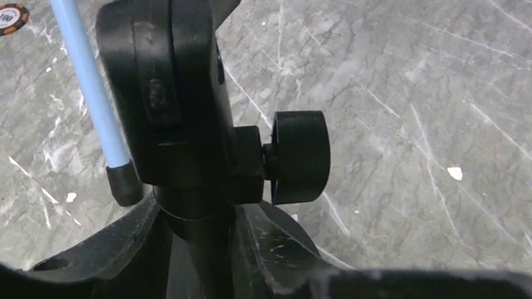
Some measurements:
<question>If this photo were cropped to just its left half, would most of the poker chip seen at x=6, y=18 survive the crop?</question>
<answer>yes</answer>
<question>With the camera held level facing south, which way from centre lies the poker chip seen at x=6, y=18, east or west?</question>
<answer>east</answer>
